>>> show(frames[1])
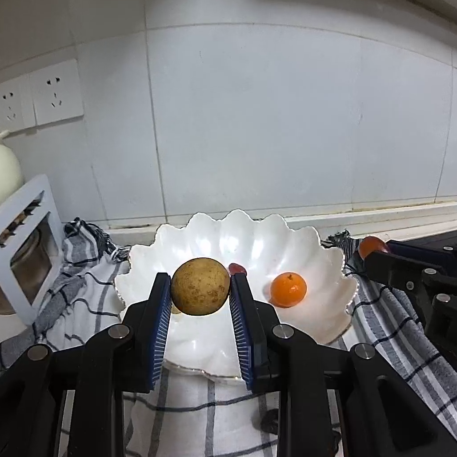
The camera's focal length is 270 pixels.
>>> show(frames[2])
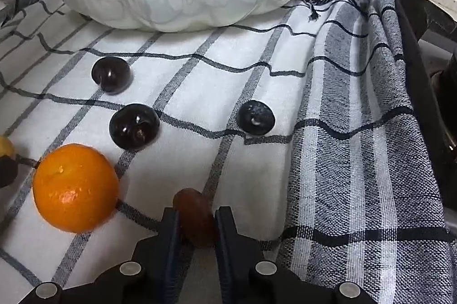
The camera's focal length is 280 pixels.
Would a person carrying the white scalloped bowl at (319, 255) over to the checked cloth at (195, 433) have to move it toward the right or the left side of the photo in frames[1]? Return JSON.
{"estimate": "left"}
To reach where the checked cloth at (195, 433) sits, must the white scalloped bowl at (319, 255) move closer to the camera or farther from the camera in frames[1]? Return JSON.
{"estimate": "closer"}
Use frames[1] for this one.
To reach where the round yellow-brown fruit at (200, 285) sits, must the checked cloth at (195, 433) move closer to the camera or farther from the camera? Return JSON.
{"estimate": "closer"}
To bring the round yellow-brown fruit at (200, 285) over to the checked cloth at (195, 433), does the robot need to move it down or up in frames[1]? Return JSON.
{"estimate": "down"}
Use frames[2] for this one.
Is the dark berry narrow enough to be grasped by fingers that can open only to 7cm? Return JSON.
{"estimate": true}
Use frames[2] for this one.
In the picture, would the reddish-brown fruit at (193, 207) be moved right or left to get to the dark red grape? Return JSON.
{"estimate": "left"}
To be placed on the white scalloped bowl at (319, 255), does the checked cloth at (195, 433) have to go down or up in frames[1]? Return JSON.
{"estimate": "up"}
